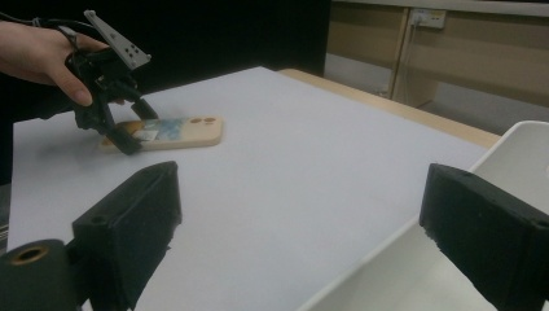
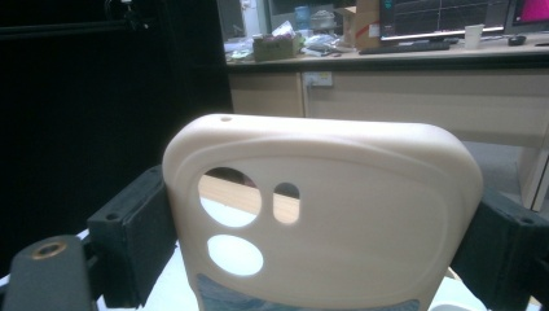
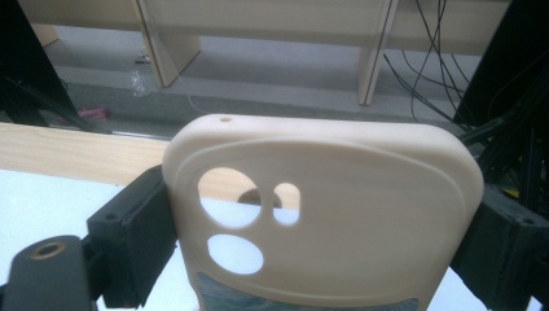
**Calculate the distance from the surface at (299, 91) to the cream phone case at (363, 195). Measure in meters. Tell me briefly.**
approx 1.719 m

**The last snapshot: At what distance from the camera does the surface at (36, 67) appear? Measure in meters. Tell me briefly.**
It's 1.134 m away.

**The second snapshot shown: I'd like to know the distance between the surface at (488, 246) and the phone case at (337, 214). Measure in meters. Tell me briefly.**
About 0.038 m.

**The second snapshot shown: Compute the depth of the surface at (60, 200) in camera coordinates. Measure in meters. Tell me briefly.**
Roughly 0.987 m from the viewpoint.

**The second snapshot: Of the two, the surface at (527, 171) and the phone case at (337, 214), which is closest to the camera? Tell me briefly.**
The phone case at (337, 214), I think.

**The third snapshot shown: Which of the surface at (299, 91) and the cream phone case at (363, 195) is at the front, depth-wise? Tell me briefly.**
That's the cream phone case at (363, 195).

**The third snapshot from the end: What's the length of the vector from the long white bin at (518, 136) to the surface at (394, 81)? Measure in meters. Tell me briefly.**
1.709 m

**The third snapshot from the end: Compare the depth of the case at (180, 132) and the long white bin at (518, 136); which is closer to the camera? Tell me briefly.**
Should be the long white bin.

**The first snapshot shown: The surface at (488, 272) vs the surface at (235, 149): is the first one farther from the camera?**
no

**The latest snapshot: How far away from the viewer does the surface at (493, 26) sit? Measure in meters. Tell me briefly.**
Close to 1.190 m.

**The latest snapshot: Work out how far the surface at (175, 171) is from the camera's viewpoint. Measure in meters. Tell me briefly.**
Its depth is about 0.078 m.

